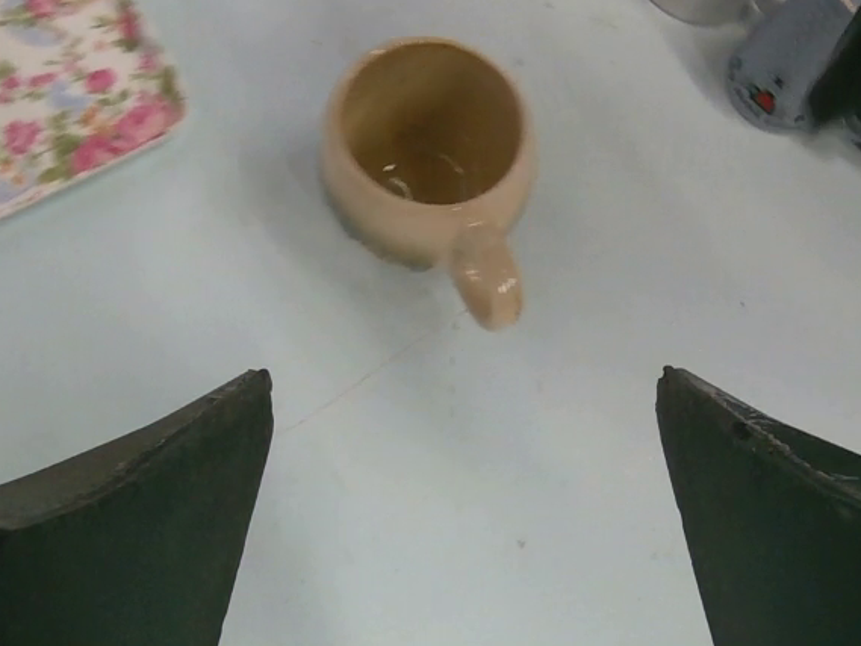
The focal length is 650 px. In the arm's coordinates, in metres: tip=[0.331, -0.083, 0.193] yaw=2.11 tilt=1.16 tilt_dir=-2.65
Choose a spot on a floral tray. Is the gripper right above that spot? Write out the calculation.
Floral tray: pixel (15, 91)
Where the gripper would land: (435, 447)
Error right in the image ≈ -0.228 m
Error up in the image ≈ 0.187 m
Image right, in the arm's axes = (cos(yaw), sin(yaw)) = (cos(2.11), sin(2.11)) = (-0.513, 0.858)
Image up, in the arm's axes = (-sin(yaw), cos(yaw)) = (-0.858, -0.513)
Move = error right × image right + error up × image up = -0.228 × (-0.513, 0.858) + 0.187 × (-0.858, -0.513) = (-0.043, -0.292) m
Goal = tip + move = (0.331, -0.083) + (-0.043, -0.292) = (0.288, -0.375) m
Length of the move = √((-0.043)² + (-0.292)²) = 0.295 m
Lined up (within 0.02 m)? 0.295 ≥ 0.02, so no
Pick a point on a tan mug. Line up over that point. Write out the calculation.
Tan mug: pixel (428, 170)
Where the gripper would land: (435, 447)
Error right in the image ≈ -0.006 m
Error up in the image ≈ 0.150 m
Image right, in the arm's axes = (cos(yaw), sin(yaw)) = (cos(2.11), sin(2.11)) = (-0.513, 0.858)
Image up, in the arm's axes = (-sin(yaw), cos(yaw)) = (-0.858, -0.513)
Move = error right × image right + error up × image up = -0.006 × (-0.513, 0.858) + 0.150 × (-0.858, -0.513) = (-0.126, -0.082) m
Goal = tip + move = (0.331, -0.083) + (-0.126, -0.082) = (0.205, -0.165) m
Length of the move = √((-0.126)² + (-0.082)²) = 0.150 m
Already lined up (within 0.02 m)? 0.150 ≥ 0.02, so no
